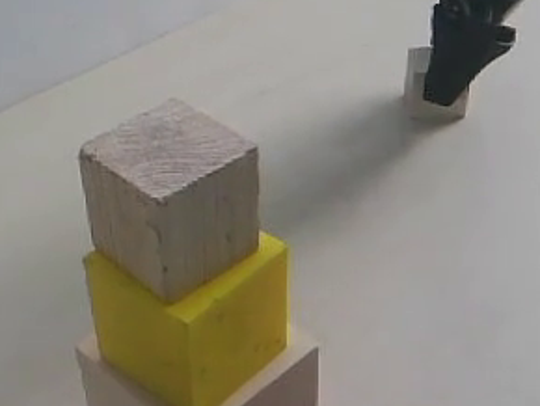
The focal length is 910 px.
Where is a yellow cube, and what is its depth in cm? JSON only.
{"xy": [194, 349], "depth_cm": 35.2}
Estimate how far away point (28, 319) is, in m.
0.557
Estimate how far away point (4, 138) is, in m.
0.715
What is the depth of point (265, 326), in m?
0.386
